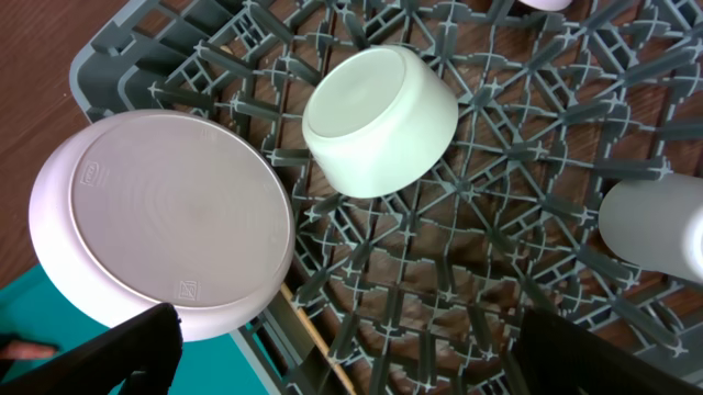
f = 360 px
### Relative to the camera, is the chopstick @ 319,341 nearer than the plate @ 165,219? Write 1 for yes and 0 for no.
0

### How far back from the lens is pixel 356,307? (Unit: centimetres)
36.1 centimetres

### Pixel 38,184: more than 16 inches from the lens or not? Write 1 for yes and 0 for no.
0

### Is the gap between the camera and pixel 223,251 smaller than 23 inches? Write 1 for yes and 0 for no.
1

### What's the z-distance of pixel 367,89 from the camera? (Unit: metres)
0.244 metres

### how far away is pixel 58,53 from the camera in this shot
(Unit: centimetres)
41.5 centimetres

